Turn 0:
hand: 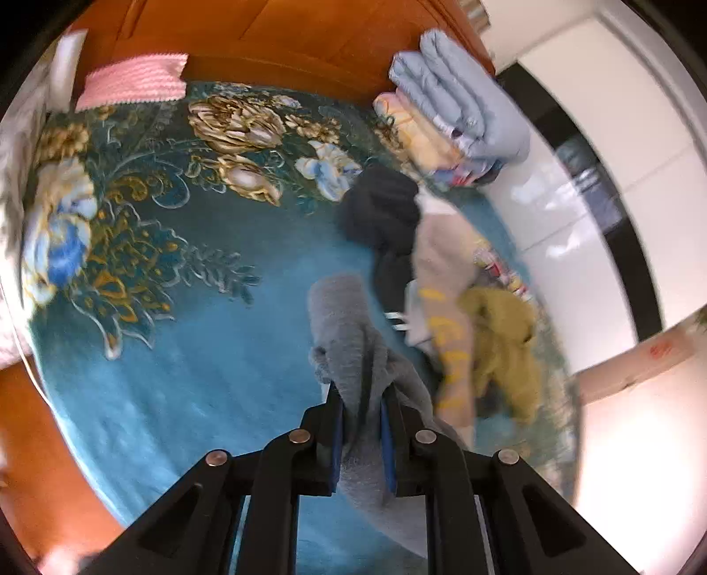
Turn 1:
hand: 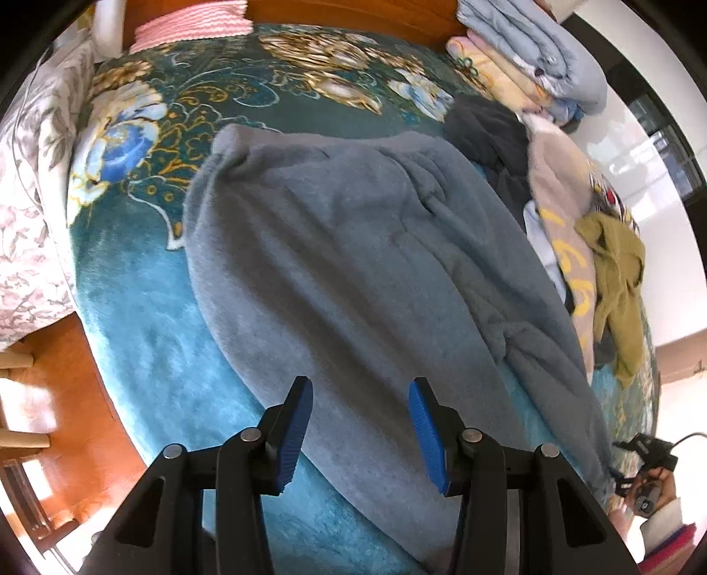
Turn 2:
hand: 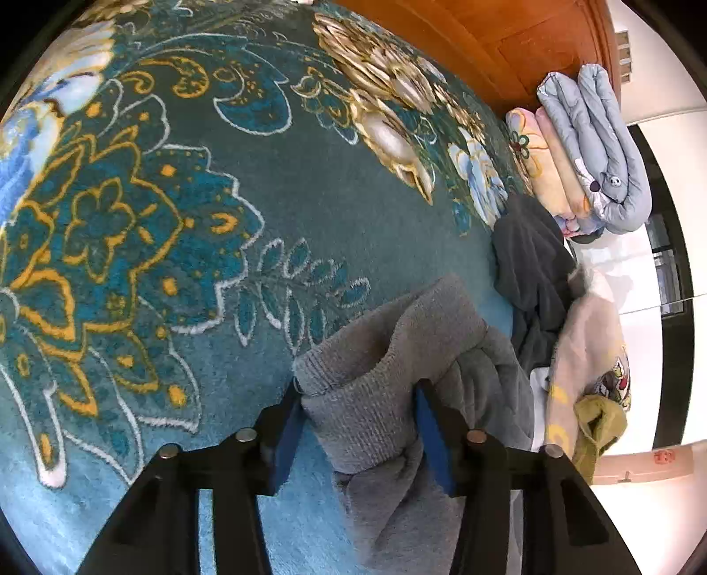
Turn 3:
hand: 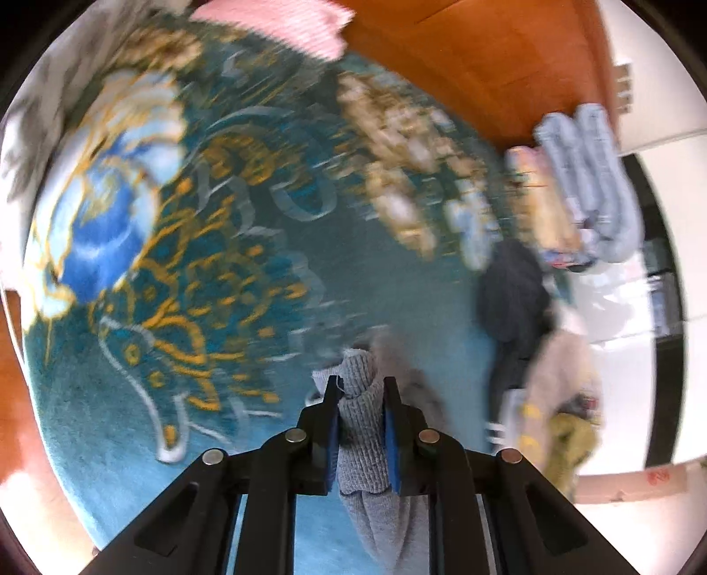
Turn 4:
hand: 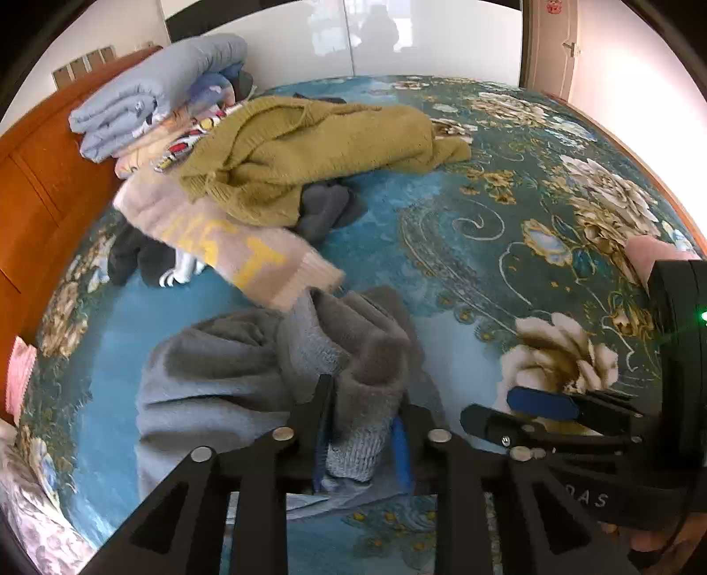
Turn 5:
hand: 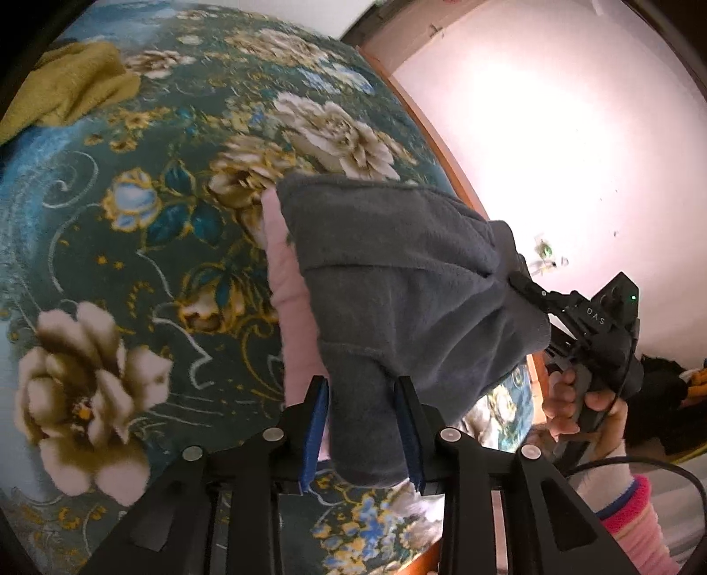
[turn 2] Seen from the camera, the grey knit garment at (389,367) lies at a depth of 10.7 cm.
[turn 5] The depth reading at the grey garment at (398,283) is 14.5 cm.
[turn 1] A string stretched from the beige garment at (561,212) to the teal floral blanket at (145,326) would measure 50.7 cm.
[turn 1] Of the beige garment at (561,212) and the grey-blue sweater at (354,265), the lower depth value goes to the grey-blue sweater.
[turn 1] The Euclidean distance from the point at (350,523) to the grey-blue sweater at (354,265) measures 17.9 cm.
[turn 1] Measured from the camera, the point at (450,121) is 33.6 cm away.
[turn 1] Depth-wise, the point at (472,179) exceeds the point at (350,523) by 10.8 cm.
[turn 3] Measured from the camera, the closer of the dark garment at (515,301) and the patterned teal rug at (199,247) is the patterned teal rug.
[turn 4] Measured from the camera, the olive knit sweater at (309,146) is 31.9 cm away.
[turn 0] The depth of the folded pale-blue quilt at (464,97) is 56.3 cm.
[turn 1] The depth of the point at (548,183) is 30.0 cm.
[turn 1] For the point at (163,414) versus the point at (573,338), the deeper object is the point at (573,338).
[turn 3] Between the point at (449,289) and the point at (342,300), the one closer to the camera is the point at (342,300).
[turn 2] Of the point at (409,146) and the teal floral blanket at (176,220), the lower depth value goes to the teal floral blanket at (176,220).
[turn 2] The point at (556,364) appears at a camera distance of 27.0 cm.
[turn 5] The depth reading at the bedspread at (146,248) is 18.3 cm.
